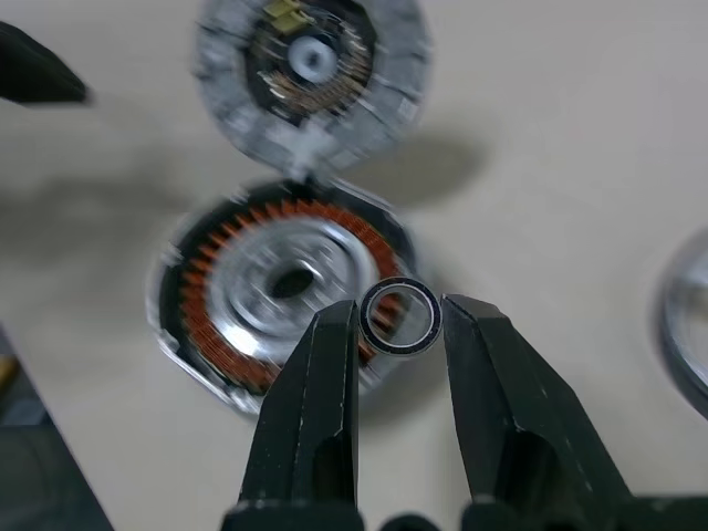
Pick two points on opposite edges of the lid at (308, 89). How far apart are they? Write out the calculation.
True span ≈ 8.9 cm
Opposite edges: (200, 89), (424, 89)
Apparent span = 424 - 200 = 224 px
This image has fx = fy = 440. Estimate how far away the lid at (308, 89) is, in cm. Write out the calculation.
Distance from the camera = focal length × true span / apparent span = 440 × 8.9 / 224 = 17.5 cm
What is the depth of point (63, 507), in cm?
29.9
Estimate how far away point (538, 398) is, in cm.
6.7
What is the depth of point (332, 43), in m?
0.17
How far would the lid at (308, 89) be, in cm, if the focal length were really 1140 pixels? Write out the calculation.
Distance from the camera = focal length × true span / apparent span = 1140 × 8.9 / 224 = 45.3 cm
